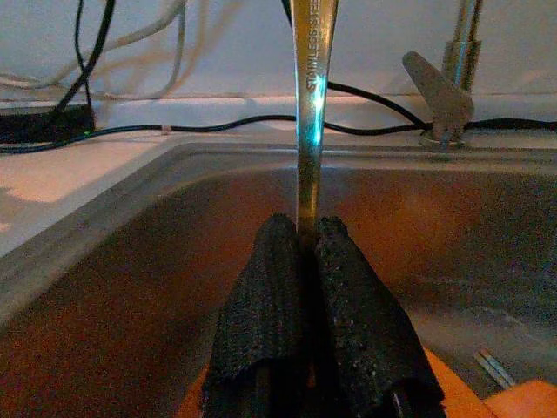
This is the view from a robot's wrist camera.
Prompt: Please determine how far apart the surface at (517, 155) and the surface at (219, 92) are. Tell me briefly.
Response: Somewhere around 30.4 centimeters.

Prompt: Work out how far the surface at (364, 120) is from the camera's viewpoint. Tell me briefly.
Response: 36.5 centimeters, roughly.

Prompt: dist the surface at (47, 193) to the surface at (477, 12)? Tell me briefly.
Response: Around 37.2 centimeters, point to point.

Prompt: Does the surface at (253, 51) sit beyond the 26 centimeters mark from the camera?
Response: yep

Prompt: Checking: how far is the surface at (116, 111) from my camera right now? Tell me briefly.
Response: Around 41.3 centimeters.

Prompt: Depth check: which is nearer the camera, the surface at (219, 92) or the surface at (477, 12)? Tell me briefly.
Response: Should be the surface at (477, 12).

